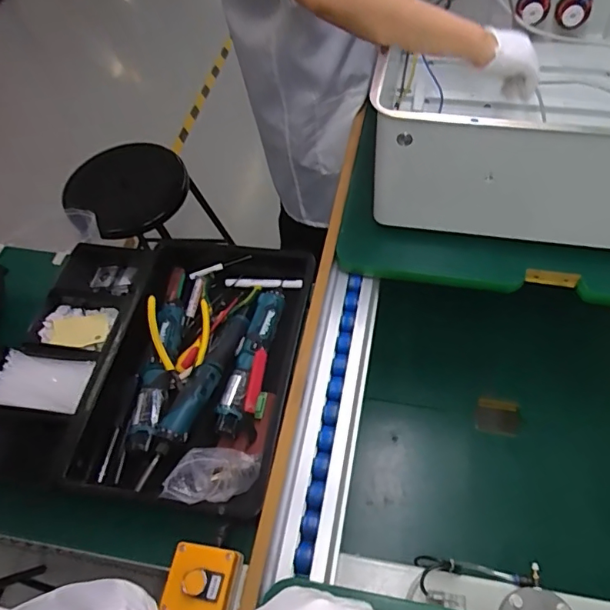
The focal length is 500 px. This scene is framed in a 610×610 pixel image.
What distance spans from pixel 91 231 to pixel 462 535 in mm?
983

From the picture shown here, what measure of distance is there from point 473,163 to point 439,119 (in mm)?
92

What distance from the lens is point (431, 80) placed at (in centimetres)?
97.6

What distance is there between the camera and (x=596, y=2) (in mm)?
973

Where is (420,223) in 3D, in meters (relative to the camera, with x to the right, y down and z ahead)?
(0.186, -0.131, 0.790)

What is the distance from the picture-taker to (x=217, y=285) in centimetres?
92.4

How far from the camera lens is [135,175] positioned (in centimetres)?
127.9

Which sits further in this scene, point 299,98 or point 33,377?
point 299,98

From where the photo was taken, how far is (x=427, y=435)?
3.285 ft

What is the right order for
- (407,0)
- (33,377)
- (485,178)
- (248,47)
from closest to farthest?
(407,0)
(485,178)
(33,377)
(248,47)

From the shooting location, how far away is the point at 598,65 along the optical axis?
95.6 cm

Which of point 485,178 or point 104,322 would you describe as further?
point 104,322

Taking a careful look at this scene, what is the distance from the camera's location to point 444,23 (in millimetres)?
644

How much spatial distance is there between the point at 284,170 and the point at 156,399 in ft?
2.019

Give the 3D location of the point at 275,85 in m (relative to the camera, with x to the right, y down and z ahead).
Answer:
(-0.054, -0.419, 0.960)

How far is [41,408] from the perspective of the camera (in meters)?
0.763

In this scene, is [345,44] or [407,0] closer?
[407,0]

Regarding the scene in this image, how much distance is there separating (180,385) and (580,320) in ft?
2.699

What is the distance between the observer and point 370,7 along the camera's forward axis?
2.019 ft

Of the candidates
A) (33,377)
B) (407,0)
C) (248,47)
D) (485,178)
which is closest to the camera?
(407,0)

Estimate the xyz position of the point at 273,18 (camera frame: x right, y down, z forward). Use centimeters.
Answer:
(-5.1, -47.4, 83.2)

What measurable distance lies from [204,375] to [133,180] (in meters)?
0.722

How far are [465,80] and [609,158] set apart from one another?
0.526 metres
